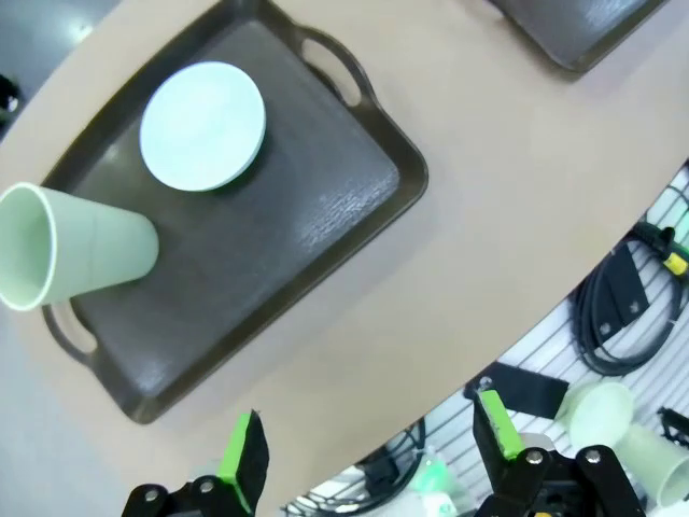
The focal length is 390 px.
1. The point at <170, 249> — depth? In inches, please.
14.4 inches
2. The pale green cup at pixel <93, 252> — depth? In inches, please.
9.6 inches
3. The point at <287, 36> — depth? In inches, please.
13.5 inches
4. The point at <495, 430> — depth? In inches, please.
4.1 inches
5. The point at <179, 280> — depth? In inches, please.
14.4 inches
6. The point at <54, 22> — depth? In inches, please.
51.4 inches
